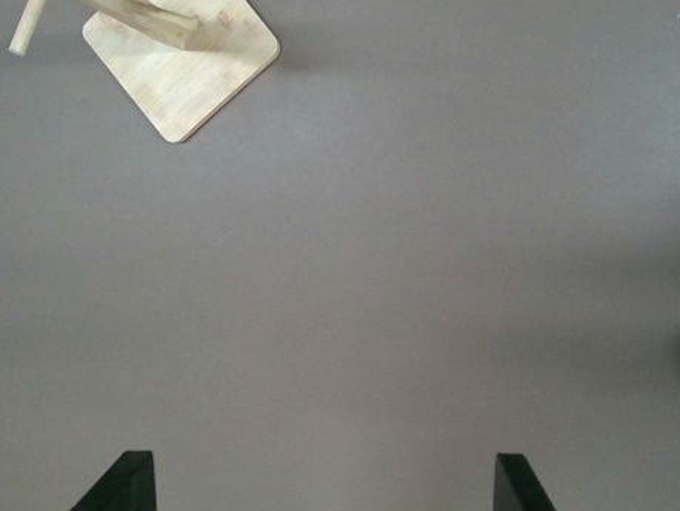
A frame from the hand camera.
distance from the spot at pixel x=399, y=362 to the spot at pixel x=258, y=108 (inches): 12
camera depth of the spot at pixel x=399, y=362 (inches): 25
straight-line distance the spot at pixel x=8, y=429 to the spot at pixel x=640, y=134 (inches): 32
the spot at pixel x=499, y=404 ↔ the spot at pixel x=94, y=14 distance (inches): 24
